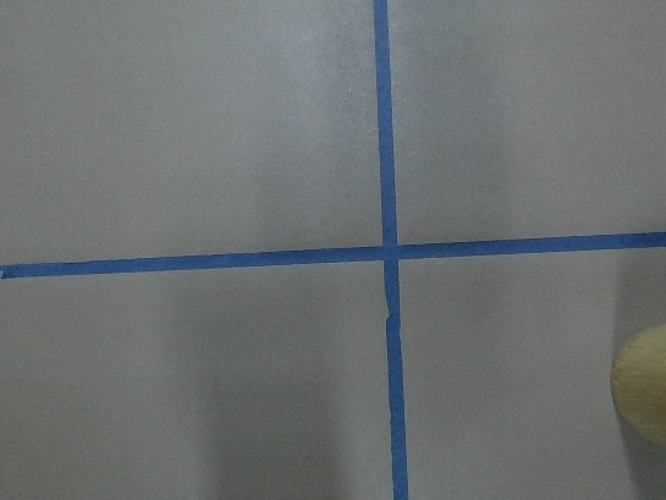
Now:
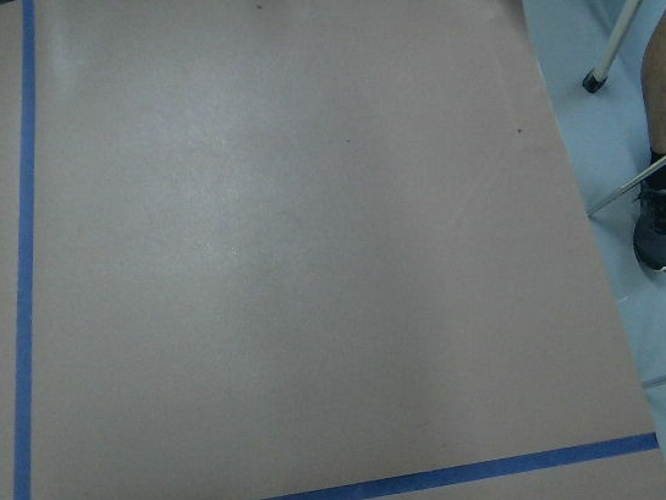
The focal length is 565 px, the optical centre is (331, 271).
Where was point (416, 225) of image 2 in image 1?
out of view
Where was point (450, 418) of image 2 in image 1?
out of view
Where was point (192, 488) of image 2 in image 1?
[539, 219]
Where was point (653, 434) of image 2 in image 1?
out of view
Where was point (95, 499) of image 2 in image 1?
[454, 219]
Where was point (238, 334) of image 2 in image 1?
[586, 86]
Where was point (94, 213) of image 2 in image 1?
out of view
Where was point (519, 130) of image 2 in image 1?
out of view
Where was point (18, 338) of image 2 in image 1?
[381, 76]
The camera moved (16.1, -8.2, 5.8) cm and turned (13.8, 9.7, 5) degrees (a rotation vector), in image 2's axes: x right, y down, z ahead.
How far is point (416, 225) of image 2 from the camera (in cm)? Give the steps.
In image 1: out of view, so can't triangulate
Depth ≈ 40.9 cm
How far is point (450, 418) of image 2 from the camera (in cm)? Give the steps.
In image 1: out of view, so can't triangulate
Depth ≈ 36.7 cm
